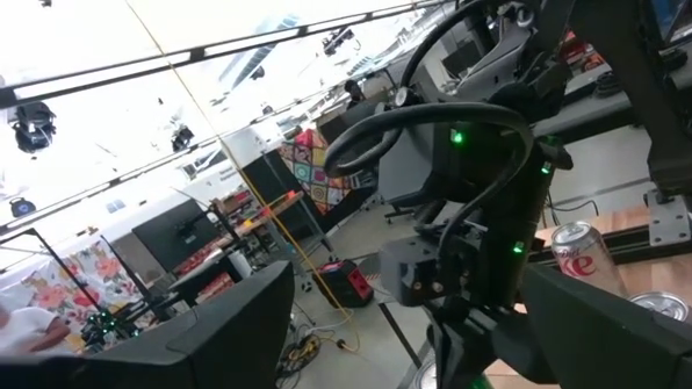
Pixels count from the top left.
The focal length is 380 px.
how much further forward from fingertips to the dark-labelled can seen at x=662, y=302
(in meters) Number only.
0.189
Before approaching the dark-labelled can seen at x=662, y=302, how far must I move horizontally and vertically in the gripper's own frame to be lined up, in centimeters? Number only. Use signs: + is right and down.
[+24.6, +13.4]
